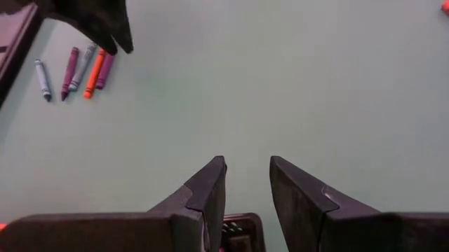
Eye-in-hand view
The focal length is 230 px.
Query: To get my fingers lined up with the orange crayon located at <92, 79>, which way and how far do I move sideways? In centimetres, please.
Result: The side-to-side move that centers the gripper on the orange crayon located at <92, 79> is 19 cm left.
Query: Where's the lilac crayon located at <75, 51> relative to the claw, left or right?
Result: The lilac crayon located at <75, 51> is positioned to the gripper's left.
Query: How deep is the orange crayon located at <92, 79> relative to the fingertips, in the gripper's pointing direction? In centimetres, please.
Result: Along the tool axis, the orange crayon located at <92, 79> sits beyond the tool tip by 21 cm.
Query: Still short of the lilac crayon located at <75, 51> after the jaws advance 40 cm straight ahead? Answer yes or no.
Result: No.
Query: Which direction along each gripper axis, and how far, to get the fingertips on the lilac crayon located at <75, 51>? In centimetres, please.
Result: Measured from the fingertips in the gripper's own frame, the lilac crayon located at <75, 51> lies 24 cm left, 5 cm up and 26 cm forward.
